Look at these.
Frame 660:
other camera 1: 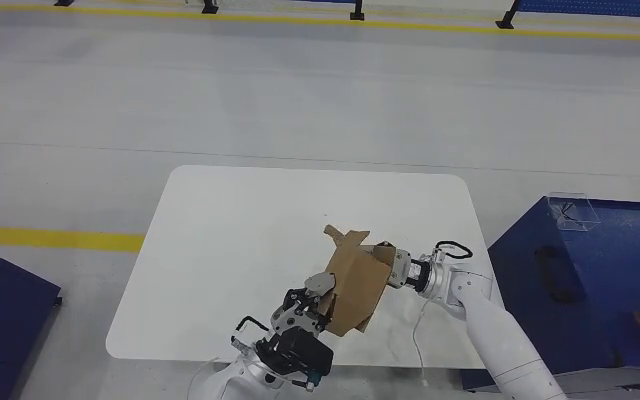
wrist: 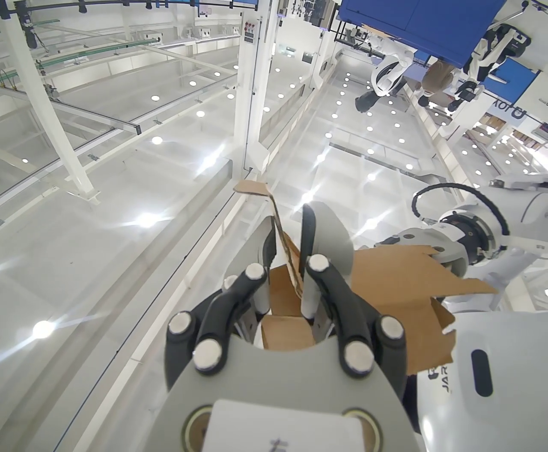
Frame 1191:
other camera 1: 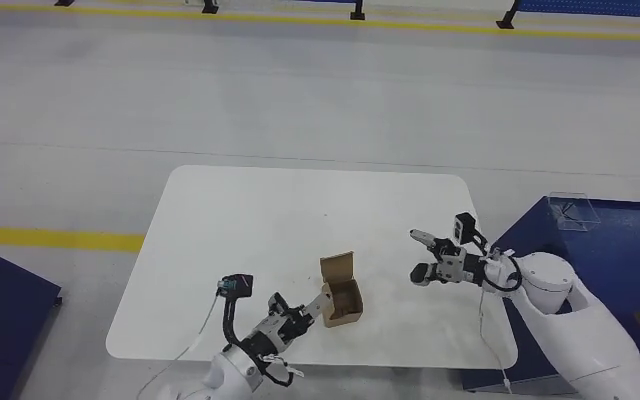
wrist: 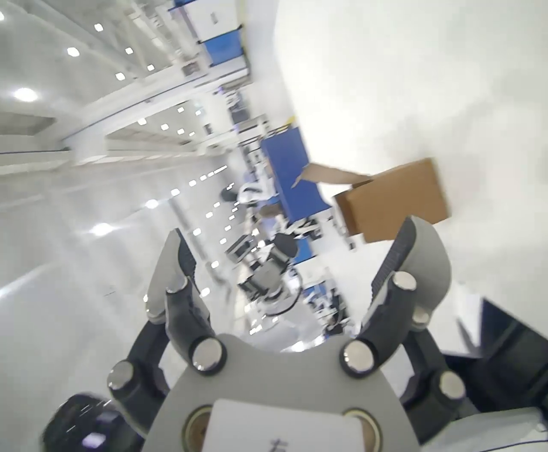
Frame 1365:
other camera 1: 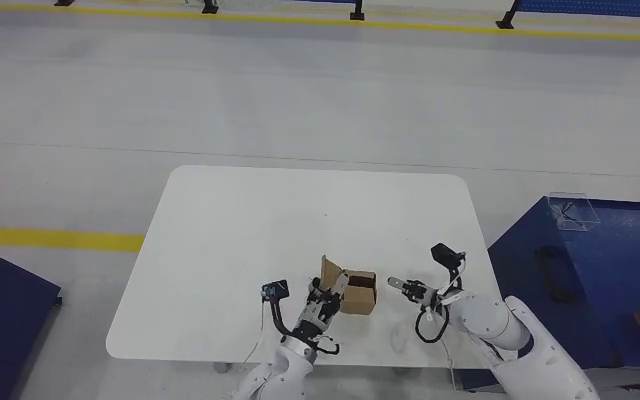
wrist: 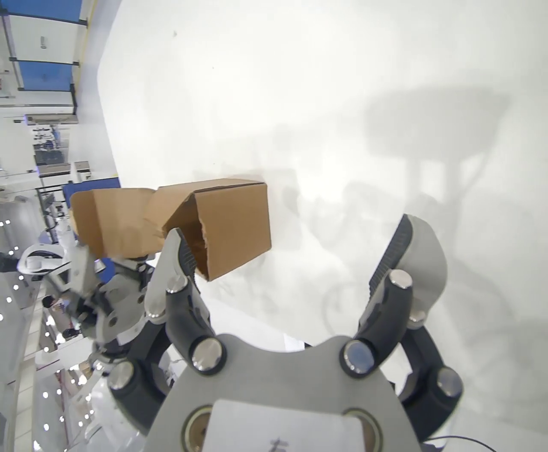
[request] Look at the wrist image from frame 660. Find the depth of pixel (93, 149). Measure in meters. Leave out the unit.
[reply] 3.74
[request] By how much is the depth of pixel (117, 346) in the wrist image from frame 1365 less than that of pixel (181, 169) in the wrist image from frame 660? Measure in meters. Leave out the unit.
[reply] 4.36
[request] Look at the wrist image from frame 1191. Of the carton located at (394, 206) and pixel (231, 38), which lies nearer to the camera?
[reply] carton located at (394, 206)
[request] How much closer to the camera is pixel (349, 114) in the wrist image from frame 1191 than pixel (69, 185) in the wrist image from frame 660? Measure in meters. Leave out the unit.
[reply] 2.96
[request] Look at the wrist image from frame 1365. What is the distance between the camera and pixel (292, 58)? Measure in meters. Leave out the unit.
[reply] 0.16
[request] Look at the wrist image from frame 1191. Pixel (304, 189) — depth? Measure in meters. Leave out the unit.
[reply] 1.52
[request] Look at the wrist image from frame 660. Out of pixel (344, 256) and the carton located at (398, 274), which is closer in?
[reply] pixel (344, 256)
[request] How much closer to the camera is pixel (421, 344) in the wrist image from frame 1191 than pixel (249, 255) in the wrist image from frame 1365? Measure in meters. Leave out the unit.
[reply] 0.14
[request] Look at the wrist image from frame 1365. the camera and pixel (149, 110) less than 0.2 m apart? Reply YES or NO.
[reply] NO
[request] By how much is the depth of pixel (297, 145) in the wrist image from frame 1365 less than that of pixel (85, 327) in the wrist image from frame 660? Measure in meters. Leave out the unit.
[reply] 2.66
